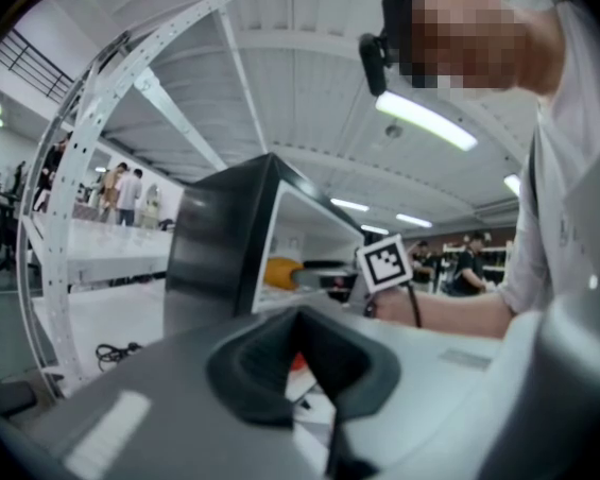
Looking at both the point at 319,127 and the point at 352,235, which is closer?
the point at 352,235

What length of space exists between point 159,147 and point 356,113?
2091mm

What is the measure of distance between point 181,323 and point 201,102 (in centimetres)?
110.5

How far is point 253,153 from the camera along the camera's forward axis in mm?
1201

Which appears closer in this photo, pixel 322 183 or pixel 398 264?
pixel 398 264

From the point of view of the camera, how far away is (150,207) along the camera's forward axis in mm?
2673

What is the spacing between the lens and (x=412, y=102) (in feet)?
3.016

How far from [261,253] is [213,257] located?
0.070 metres

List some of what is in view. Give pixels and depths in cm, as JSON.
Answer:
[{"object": "fridge", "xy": [216, 258], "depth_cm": 17.8}, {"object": "food", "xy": [283, 273], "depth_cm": 29.2}]

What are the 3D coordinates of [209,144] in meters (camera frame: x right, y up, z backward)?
(-0.791, 0.821, -1.142)

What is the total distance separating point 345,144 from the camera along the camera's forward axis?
2288 millimetres

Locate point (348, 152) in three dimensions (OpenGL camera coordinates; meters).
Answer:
(0.853, 1.505, -2.466)

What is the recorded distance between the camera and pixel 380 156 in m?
2.340

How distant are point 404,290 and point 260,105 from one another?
2.512 metres

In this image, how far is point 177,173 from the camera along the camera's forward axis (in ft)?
2.632

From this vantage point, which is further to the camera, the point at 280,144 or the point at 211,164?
the point at 280,144

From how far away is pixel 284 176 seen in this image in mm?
168

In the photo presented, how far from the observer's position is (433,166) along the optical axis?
82.62 inches
